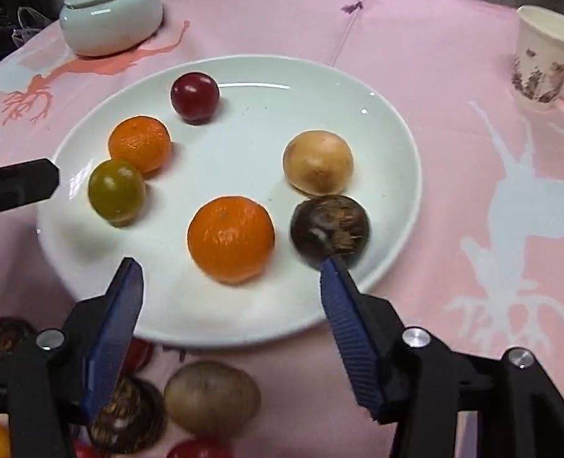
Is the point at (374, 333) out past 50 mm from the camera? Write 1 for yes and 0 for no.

1

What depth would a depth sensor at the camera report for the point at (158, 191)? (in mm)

255

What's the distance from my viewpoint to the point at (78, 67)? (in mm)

384

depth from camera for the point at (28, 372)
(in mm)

60

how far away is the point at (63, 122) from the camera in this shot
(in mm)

313

